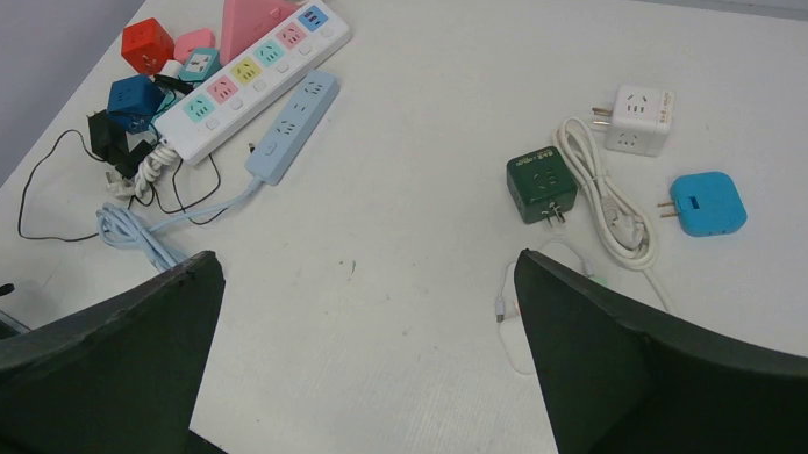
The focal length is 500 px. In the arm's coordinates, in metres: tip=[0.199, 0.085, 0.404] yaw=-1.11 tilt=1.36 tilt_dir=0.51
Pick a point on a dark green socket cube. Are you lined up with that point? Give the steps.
Dark green socket cube: pixel (540, 177)
Spot straight below the gripper: (472, 395)
Offset right in the image ≈ 0.091 m
Offset up in the image ≈ 0.202 m
Image right, in the arm's axes = (cos(yaw), sin(yaw)) = (cos(-1.11), sin(-1.11)) = (0.445, -0.896)
Image up, in the arm's axes = (-sin(yaw), cos(yaw)) = (0.896, 0.445)
Move = offset right × image right + offset up × image up = 0.091 × (0.445, -0.896) + 0.202 × (0.896, 0.445) = (0.221, 0.008) m
Goal = tip + move = (0.199, 0.085) + (0.221, 0.008) = (0.420, 0.093) m
Length of the move = √(0.221² + 0.008²) = 0.221 m
Lined up (within 0.02 m)? 0.221 ≥ 0.02, so no
